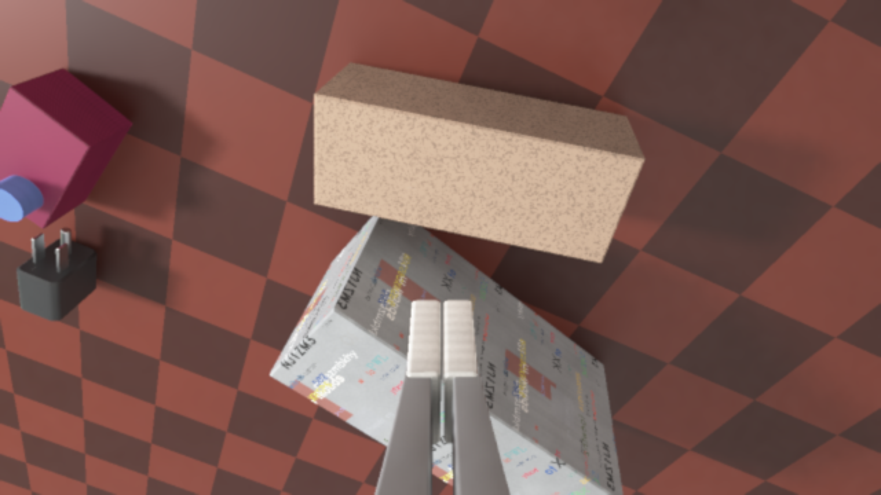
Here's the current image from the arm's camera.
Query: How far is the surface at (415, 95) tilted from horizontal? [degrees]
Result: 90
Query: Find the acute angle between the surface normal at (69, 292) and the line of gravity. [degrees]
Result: 90
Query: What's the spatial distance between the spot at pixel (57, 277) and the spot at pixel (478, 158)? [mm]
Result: 238
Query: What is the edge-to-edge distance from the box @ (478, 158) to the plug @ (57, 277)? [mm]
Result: 158
